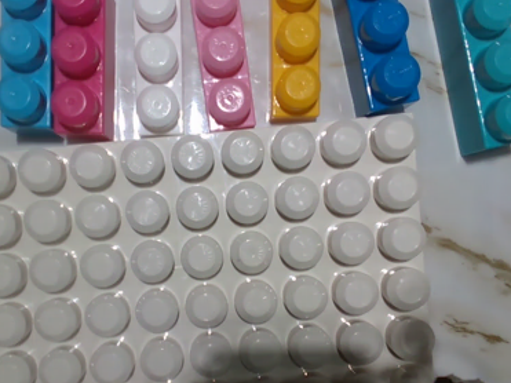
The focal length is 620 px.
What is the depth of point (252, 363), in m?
0.395
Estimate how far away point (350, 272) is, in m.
0.398
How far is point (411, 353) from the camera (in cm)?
39.8
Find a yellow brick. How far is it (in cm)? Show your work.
Pixel: (296, 91)
Endpoints: (270, 59), (318, 59)
Size in pixels = 318 − 270 = 48 px
Real size ≈ 3.1 cm
Distance from the camera = focal length × real size / size in pixels = 620 × 3.1 / 48 = 40.0 cm
